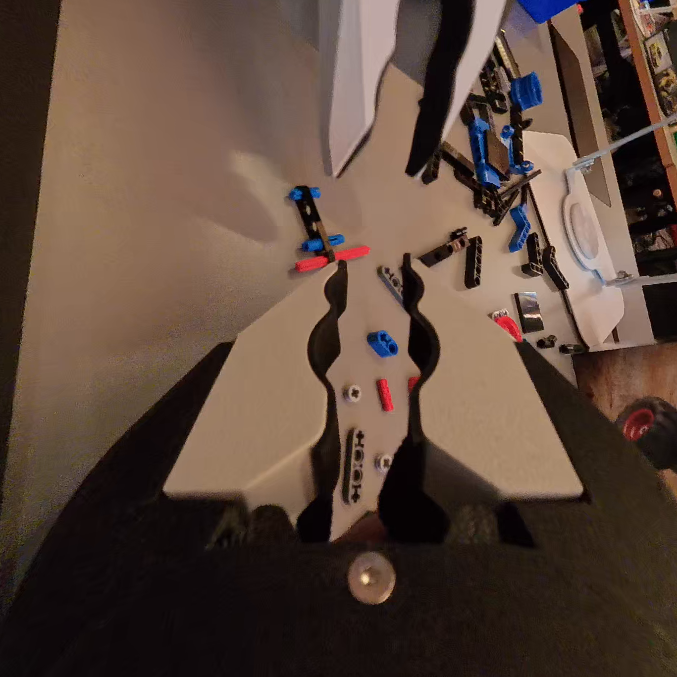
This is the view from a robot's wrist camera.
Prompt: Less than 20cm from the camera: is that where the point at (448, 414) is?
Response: Yep.

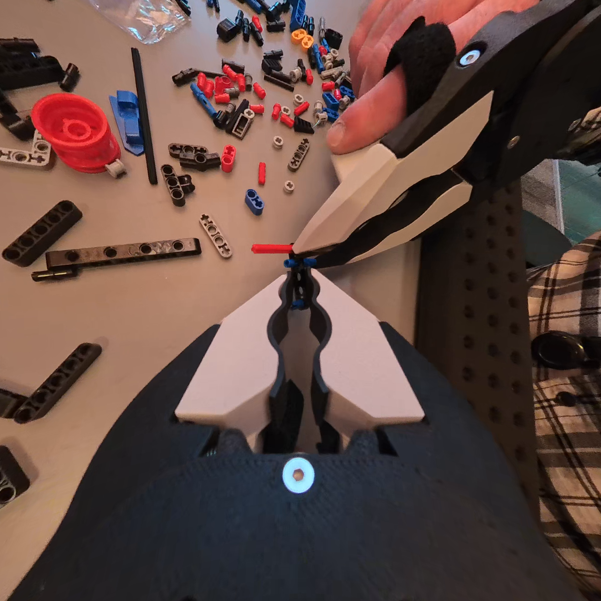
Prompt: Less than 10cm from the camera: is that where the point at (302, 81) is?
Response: Nope.

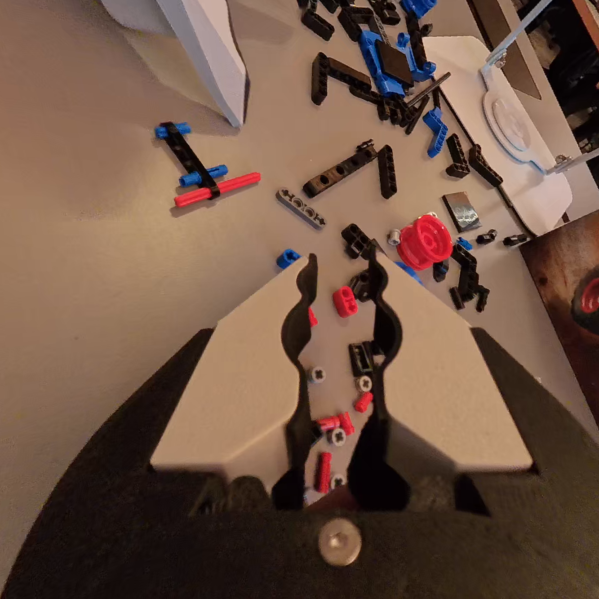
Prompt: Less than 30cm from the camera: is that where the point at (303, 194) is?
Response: Yep.

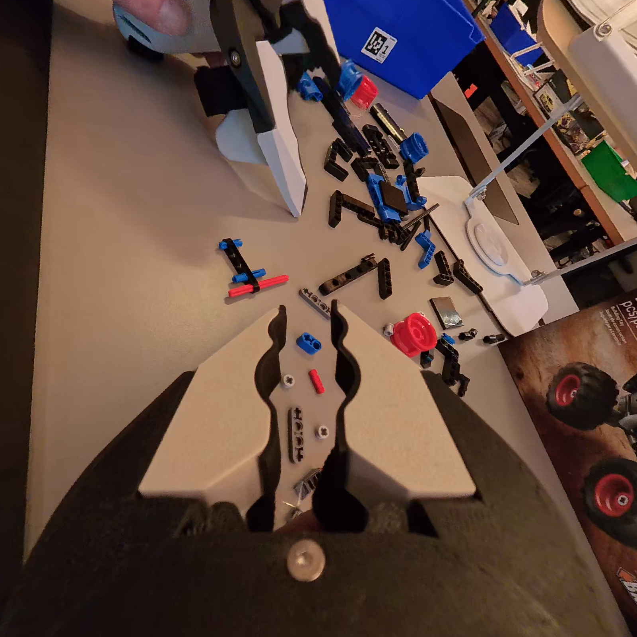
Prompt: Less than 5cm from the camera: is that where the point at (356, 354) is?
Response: Nope.

